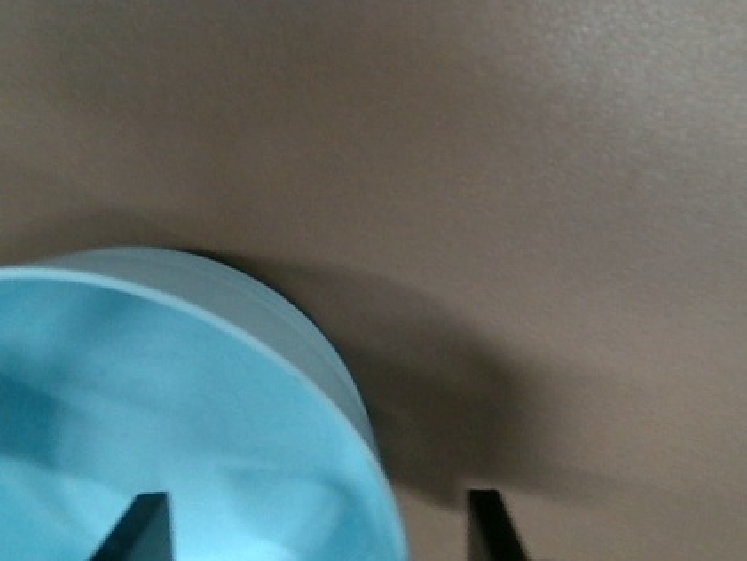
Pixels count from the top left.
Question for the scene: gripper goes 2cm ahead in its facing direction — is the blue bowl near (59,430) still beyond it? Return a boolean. False
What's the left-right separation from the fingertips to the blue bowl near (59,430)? Left by 6.5cm
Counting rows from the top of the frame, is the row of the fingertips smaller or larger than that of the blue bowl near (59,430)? Larger
